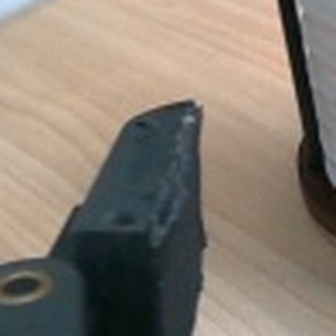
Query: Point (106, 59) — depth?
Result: Around 42.2 centimeters.
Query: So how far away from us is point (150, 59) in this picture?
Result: Around 41.1 centimeters.
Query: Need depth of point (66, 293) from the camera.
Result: Around 7.0 centimeters.
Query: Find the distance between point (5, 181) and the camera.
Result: Around 35.1 centimeters.
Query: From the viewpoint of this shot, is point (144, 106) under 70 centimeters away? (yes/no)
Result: Yes.
